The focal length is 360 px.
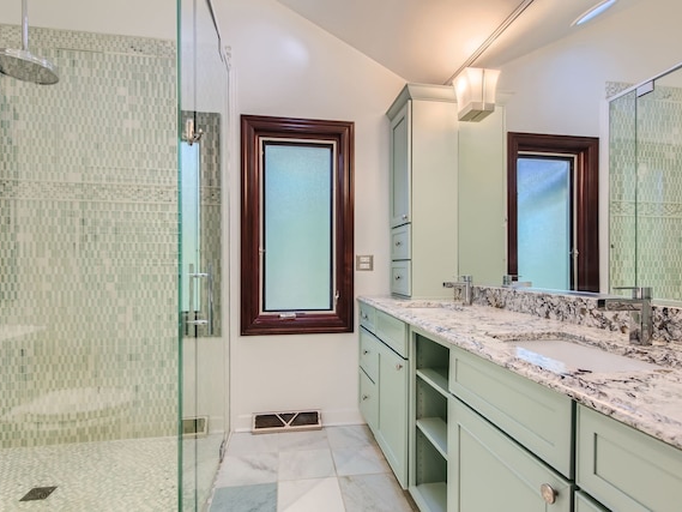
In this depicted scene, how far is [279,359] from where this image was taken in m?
2.38

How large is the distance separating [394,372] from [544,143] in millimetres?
1231

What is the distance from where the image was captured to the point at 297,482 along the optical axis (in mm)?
1773

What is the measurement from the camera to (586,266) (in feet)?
4.39

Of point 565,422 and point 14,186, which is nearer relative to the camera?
point 565,422

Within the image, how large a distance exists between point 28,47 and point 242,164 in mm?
1234

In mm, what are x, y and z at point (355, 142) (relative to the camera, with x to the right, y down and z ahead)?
(99, -769, 2446)

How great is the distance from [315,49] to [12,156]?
1827 mm

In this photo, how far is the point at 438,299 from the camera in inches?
85.5

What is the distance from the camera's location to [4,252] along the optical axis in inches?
74.5

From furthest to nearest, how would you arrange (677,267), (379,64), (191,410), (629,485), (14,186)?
1. (379,64)
2. (14,186)
3. (191,410)
4. (677,267)
5. (629,485)

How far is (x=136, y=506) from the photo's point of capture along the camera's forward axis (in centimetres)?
161

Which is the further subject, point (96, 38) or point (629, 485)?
point (96, 38)

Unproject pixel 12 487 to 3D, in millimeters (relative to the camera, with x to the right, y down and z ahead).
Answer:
(-1513, 1067, 1693)

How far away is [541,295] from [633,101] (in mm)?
760

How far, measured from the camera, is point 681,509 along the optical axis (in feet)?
1.57

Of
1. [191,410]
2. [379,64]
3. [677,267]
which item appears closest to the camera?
[677,267]

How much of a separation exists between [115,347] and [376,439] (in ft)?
5.09

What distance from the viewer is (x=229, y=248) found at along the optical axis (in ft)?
7.63

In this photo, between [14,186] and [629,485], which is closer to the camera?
[629,485]

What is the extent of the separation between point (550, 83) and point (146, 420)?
2655 mm

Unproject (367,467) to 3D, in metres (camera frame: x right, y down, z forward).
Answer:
(0.14, 1.11, 1.90)

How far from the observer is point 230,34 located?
232 centimetres
